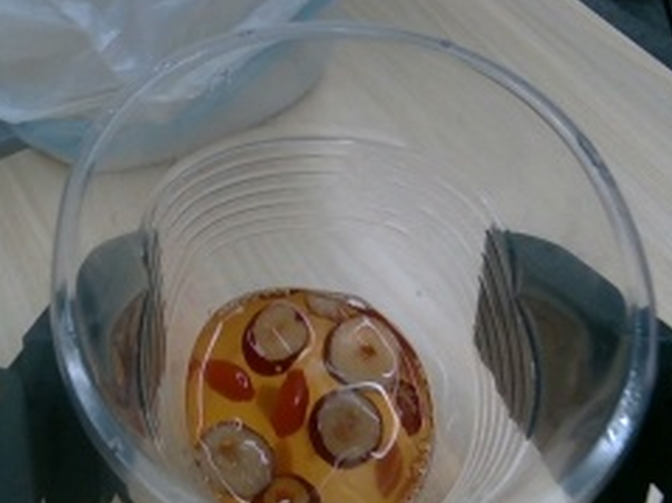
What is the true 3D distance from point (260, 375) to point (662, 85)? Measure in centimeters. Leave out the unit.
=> 34.9
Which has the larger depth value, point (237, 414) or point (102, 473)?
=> point (237, 414)
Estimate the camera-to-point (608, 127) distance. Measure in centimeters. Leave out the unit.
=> 35.7
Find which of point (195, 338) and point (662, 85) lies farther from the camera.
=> point (662, 85)
